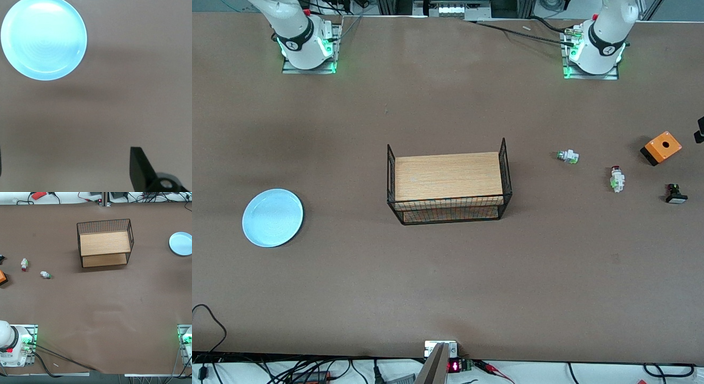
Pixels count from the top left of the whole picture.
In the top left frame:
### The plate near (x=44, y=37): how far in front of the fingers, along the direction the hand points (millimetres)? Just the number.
341

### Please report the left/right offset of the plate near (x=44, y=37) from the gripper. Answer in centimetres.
left 7.1

